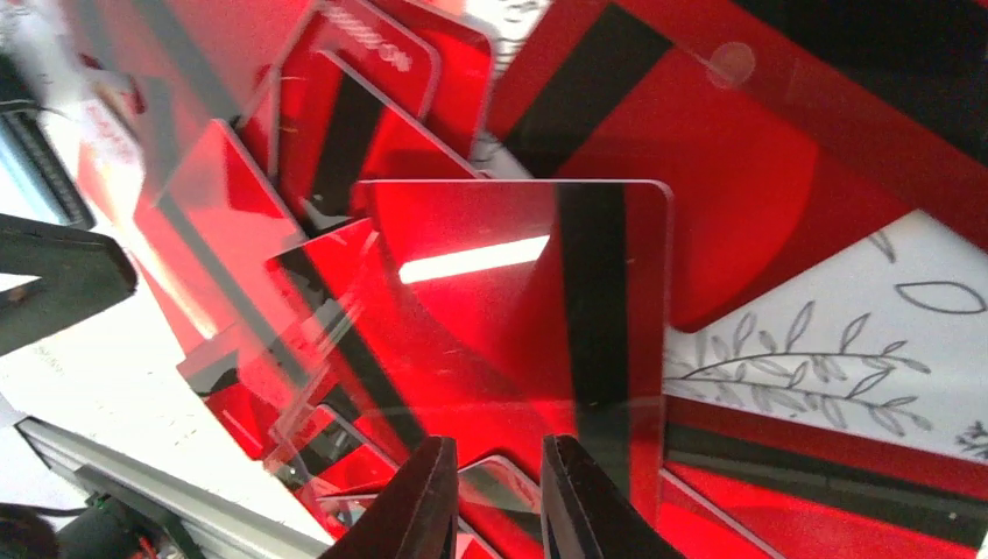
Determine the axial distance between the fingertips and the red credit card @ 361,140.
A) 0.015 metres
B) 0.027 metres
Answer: B
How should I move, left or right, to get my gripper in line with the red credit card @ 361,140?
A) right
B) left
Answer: B
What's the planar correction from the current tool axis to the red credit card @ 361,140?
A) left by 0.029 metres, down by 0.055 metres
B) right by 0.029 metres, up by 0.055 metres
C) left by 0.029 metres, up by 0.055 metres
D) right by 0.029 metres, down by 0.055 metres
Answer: C
